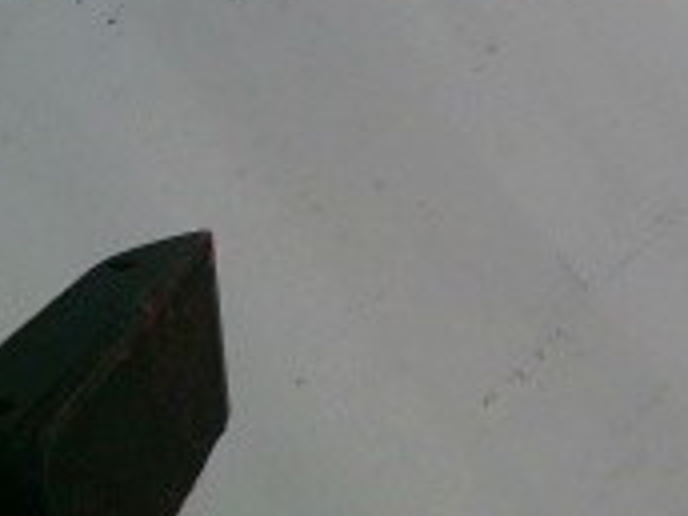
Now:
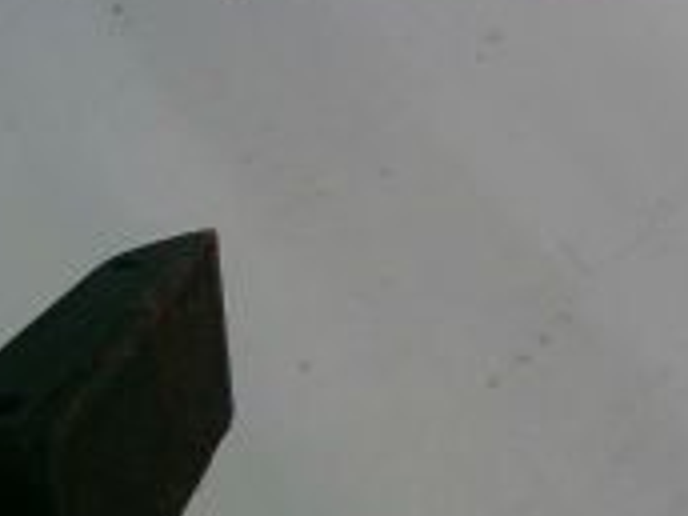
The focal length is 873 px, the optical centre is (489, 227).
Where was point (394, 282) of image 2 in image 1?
[388, 296]
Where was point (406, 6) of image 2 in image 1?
[402, 16]
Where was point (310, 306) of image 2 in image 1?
[304, 320]
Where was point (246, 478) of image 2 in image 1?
[239, 493]
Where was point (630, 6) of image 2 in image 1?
[629, 15]
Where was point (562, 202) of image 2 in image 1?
[559, 215]
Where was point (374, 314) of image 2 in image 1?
[368, 328]
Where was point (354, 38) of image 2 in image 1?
[349, 49]
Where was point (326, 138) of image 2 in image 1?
[320, 150]
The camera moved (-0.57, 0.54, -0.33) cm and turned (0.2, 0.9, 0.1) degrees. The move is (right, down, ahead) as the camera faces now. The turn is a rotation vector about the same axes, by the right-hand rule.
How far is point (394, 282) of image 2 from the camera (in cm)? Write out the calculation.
In image 1: (388, 296)
Lens distortion: small
Corrected for the turn = (388, 296) rotated by (-0.2, -0.9, -0.1) degrees = (374, 299)
Parallax in x = 374 - 394 = -20 px
Pixels from centre = 374 - 489 = -115 px
Depth = (focal length * move right - pixels from centre * move ahead) / parallax = (873 * (-0.57) - (-115) * (-0.33)) / (-20) = (-497.61 - 37.95) / (-20) = -535.56 / (-20) = 26.8 cm
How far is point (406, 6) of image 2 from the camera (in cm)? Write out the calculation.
In image 1: (402, 16)
Lens distortion: small
Corrected for the turn = (402, 16) rotated by (-0.2, -0.9, -0.1) degrees = (388, 19)
Parallax in x = 388 - 406 = -18 px
Pixels from centre = 388 - 489 = -101 px
Depth = (focal length * move right - pixels from centre * move ahead) / parallax = (873 * (-0.57) - (-101) * (-0.33)) / (-18) = (-497.61 - 33.33) / (-18) = -530.94 / (-18) = 29.5 cm
